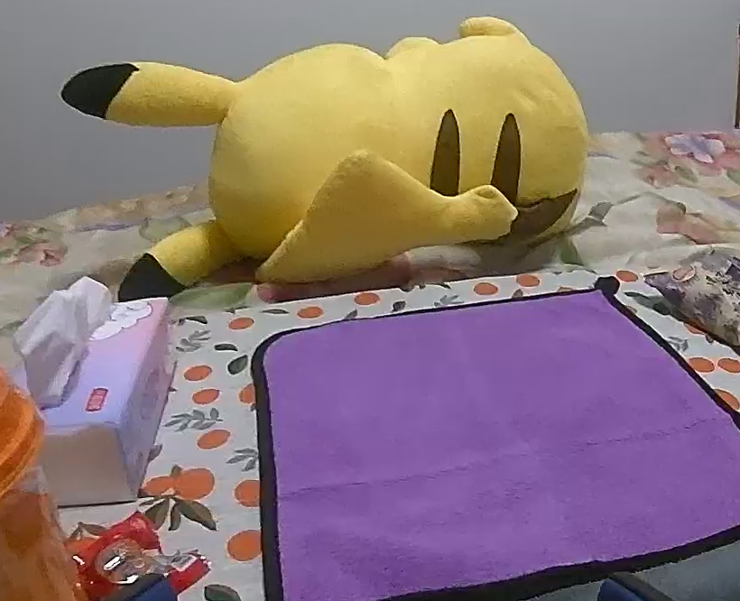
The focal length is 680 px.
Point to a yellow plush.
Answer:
(384, 152)

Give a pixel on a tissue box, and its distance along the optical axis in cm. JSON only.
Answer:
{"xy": [105, 396], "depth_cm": 34.8}

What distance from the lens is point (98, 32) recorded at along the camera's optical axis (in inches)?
58.62

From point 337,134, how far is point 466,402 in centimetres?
30.0

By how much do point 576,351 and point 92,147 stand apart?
1498 millimetres

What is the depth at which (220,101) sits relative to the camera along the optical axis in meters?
0.618

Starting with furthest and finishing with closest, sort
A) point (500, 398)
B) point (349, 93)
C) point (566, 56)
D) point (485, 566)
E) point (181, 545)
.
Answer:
point (566, 56), point (349, 93), point (500, 398), point (181, 545), point (485, 566)

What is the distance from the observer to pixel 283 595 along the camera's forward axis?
0.277m

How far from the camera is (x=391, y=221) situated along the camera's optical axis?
22.53 inches

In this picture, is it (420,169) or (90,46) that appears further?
(90,46)

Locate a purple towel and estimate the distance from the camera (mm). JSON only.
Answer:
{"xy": [502, 432], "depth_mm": 382}

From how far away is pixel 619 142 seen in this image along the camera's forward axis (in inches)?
39.82

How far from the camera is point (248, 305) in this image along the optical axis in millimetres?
623

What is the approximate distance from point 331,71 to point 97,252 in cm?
37.3

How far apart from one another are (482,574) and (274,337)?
276 mm

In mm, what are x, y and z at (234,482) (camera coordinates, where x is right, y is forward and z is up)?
(-77, 361, -100)

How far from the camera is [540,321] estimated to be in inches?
19.89

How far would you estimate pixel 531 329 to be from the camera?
494 mm

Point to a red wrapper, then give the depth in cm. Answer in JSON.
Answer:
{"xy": [123, 559], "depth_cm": 29.0}

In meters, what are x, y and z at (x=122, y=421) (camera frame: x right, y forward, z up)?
(-0.133, 0.338, -0.061)

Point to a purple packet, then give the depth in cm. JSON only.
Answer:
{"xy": [736, 306], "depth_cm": 47.2}

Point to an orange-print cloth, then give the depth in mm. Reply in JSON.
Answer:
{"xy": [727, 378], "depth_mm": 429}

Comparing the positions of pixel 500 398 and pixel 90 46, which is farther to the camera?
pixel 90 46
